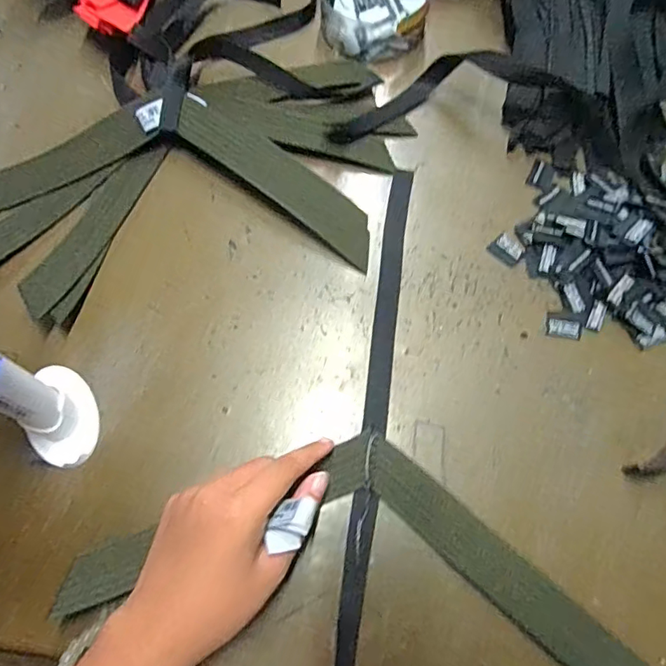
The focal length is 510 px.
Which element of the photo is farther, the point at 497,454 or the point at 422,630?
the point at 497,454

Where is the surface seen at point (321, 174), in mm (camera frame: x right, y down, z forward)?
(-10, -131, 412)

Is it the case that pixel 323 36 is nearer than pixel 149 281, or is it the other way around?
pixel 149 281

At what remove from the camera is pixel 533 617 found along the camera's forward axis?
0.31 metres

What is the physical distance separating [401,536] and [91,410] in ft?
0.74

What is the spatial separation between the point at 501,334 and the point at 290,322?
0.15 meters

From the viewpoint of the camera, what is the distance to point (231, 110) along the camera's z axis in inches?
16.40

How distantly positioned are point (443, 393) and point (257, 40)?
361 mm

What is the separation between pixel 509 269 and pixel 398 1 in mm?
265

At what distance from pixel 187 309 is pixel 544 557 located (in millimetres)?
291

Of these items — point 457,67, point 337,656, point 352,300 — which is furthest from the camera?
point 457,67

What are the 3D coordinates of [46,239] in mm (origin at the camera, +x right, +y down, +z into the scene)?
(-227, -75, 395)

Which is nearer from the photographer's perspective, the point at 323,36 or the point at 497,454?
the point at 497,454

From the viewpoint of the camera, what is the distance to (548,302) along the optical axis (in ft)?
1.23

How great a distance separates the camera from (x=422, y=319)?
0.37 meters

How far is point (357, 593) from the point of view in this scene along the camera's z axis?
1.027 ft

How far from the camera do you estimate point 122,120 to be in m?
0.41

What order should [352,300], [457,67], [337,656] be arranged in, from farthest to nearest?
[457,67], [352,300], [337,656]

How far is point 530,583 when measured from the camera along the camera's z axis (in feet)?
1.03

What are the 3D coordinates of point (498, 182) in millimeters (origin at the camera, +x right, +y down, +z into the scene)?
(135, -124, 413)

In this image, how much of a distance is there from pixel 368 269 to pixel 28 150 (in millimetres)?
316

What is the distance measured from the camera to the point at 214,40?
17.70 inches

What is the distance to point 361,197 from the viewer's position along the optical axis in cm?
40.7
